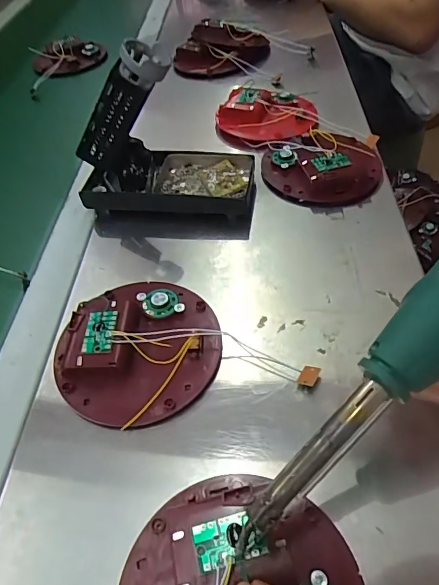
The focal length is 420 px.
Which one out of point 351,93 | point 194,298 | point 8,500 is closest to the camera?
point 8,500

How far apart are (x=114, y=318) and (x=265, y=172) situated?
236mm

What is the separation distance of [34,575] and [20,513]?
35 millimetres

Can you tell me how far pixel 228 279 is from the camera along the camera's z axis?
354 millimetres

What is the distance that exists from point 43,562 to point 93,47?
722mm

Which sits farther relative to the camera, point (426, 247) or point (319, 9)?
point (319, 9)

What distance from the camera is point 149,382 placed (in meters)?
0.292

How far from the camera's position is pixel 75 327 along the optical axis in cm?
30.6

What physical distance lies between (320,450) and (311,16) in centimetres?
91.1

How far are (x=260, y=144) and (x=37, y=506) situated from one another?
15.89 inches

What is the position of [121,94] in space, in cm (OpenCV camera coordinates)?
(-8.3, -16.8, 35.7)

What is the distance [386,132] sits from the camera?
931 millimetres

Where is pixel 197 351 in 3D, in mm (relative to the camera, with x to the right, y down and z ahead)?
(-16, 42, 298)

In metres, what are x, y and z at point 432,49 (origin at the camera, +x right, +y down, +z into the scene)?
(0.413, -0.471, 0.813)

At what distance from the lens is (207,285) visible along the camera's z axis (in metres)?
0.353

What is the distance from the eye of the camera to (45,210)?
1079mm

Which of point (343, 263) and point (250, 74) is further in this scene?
point (250, 74)

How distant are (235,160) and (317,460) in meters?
0.323

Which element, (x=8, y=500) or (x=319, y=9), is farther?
(x=319, y=9)

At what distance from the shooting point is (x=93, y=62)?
26.90 inches

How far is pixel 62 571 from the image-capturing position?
0.749 feet

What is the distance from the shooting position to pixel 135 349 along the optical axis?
0.298m

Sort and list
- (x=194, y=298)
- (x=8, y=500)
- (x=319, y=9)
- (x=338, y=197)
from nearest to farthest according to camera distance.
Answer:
(x=8, y=500) < (x=194, y=298) < (x=338, y=197) < (x=319, y=9)
